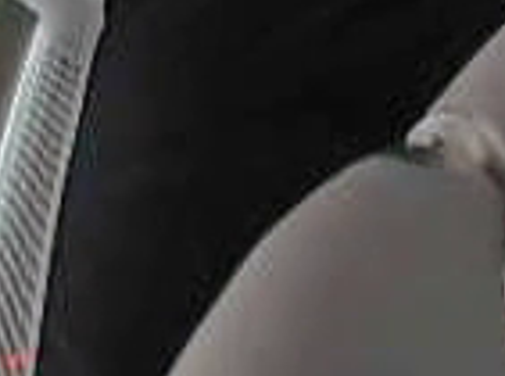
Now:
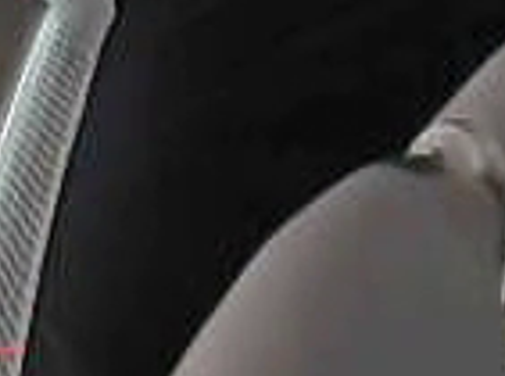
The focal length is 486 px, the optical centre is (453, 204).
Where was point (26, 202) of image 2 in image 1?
[29, 211]
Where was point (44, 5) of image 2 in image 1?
[34, 18]
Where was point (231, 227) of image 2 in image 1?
[234, 211]
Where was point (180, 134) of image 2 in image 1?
[179, 128]
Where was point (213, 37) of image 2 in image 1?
[205, 31]
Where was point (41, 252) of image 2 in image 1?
[47, 259]
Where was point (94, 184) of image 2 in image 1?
[96, 188]
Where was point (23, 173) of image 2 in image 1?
[24, 186]
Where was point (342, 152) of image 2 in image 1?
[339, 126]
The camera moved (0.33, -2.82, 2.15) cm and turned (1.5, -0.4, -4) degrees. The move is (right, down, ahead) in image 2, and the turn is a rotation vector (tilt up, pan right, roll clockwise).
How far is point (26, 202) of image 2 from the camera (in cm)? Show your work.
Same point in image 1: (29, 211)
Lens distortion: too large to triangulate
Depth by eye ≈ 110.1 cm
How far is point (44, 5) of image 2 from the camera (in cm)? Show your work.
Same point in image 1: (34, 18)
Lens distortion: too large to triangulate
Depth by eye ≈ 117.3 cm
